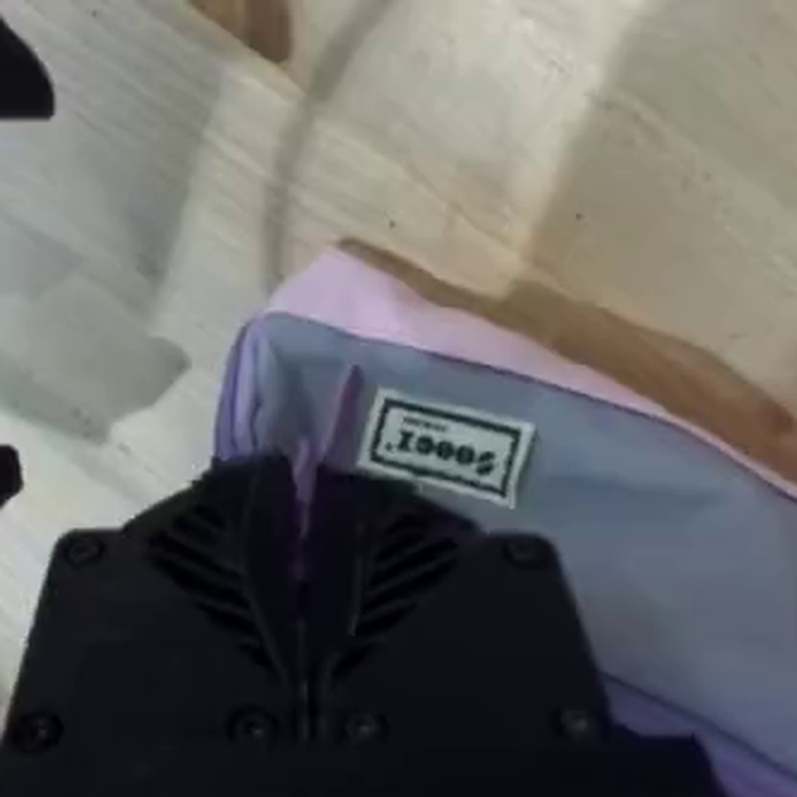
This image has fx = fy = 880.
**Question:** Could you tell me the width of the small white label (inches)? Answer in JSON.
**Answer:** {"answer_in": 0.7}

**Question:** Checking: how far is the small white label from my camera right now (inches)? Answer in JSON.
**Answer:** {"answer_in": 8.1}

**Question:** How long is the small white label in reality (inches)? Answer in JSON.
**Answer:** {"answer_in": 1.5}

